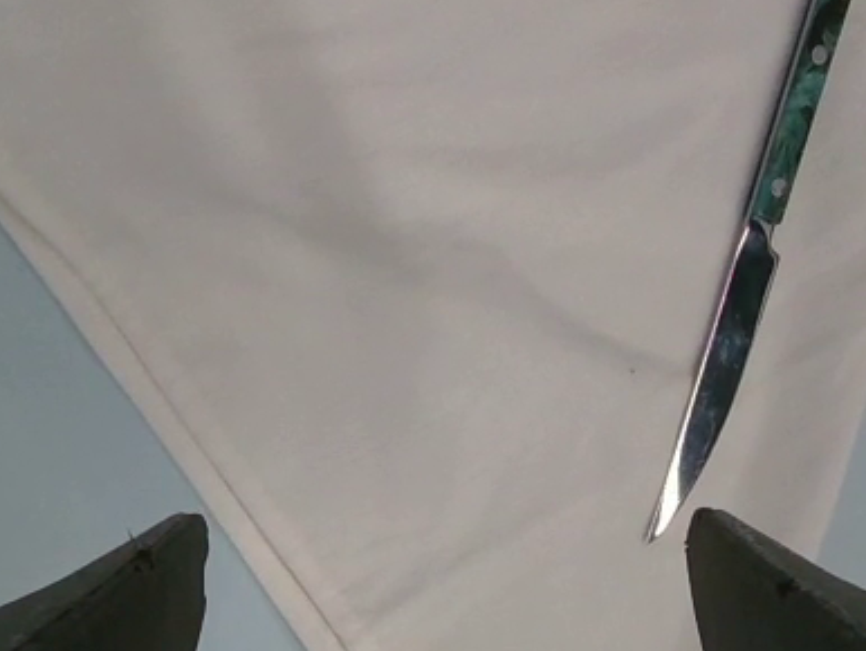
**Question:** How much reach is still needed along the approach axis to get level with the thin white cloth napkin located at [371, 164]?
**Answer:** 153 mm more.

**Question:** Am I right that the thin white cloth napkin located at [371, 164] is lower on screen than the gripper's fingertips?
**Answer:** No.

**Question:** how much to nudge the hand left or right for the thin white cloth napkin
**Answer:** Roughly 24 mm left.

